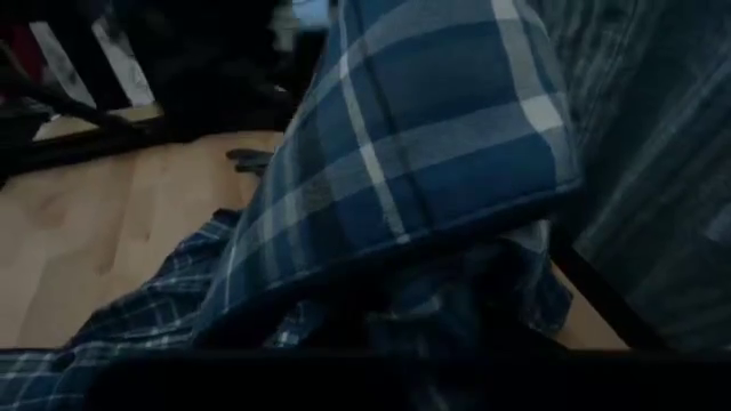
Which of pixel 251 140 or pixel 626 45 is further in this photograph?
pixel 251 140

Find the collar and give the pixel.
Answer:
(434, 150)

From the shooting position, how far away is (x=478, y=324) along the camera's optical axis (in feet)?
0.213

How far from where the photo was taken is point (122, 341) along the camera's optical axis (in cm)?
36.1

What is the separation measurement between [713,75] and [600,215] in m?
0.174

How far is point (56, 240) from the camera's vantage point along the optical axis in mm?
507

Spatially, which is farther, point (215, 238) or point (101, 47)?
point (101, 47)

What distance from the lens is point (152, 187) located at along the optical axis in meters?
0.581

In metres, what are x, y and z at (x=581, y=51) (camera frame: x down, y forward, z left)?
(-0.146, 0.348, -0.201)

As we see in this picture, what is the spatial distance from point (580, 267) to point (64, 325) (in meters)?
0.591

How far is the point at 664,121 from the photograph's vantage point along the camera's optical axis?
31.0cm

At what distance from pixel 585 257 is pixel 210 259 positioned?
0.436m

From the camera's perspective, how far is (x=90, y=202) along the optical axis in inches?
22.10

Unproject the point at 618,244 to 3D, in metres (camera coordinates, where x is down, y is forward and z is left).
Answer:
(0.042, 0.392, -0.265)

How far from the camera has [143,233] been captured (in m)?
0.512

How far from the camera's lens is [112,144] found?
0.648 metres

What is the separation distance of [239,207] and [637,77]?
19.48 inches

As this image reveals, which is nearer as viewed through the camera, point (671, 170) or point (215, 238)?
point (671, 170)
